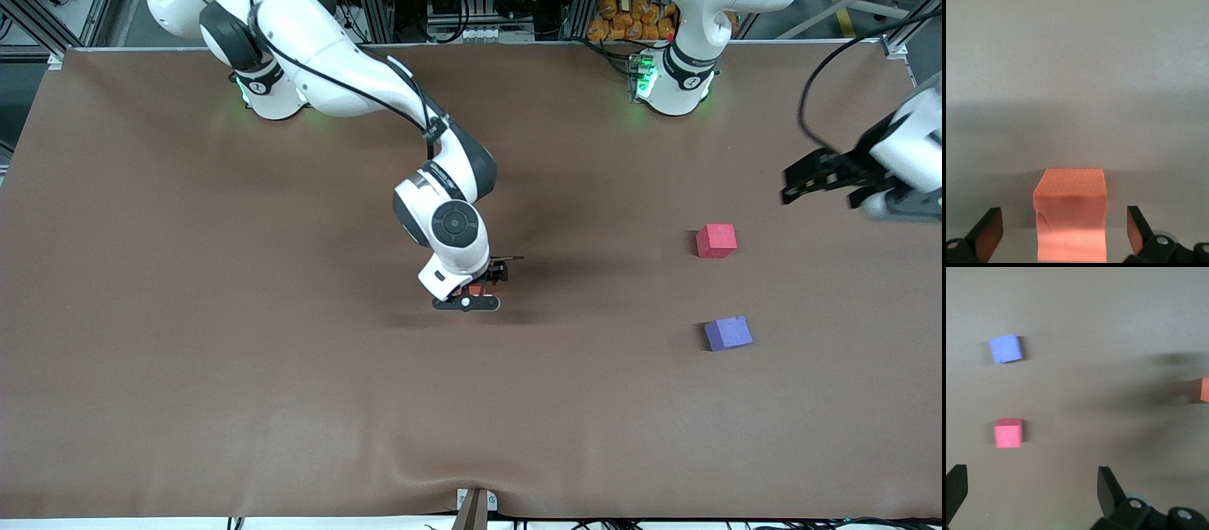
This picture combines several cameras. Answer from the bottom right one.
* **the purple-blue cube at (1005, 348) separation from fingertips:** 16.0 in
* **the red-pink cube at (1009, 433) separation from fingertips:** 16.1 in
